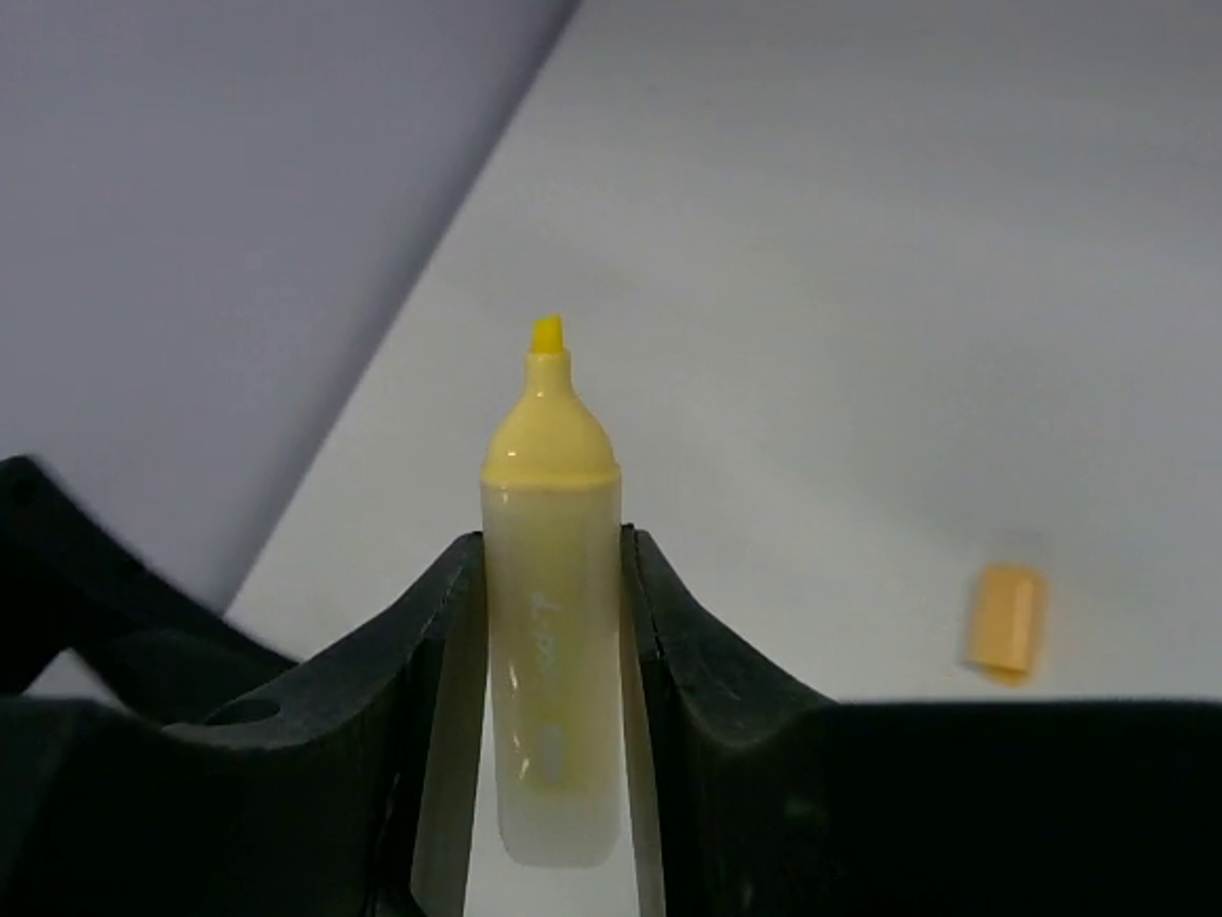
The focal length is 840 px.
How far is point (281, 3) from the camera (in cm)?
53.3
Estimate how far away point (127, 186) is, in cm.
51.4
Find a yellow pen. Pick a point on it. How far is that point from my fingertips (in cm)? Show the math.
Where the fingertips would meet: at (556, 552), depth ≈ 14.9 cm
Yellow pen: at (550, 471), depth ≈ 13.8 cm
Forward = object depth - fingertip depth = 13.8 - 14.9 = -1.1 cm
Right of the fingertips ≈ -0.1 cm
Down from the fingertips ≈ -1.5 cm
Distance = √(forward² + right² + down²) = √((-1.1)² + (-0.1)² + (-1.5)²) = 1.9 cm
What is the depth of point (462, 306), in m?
0.61
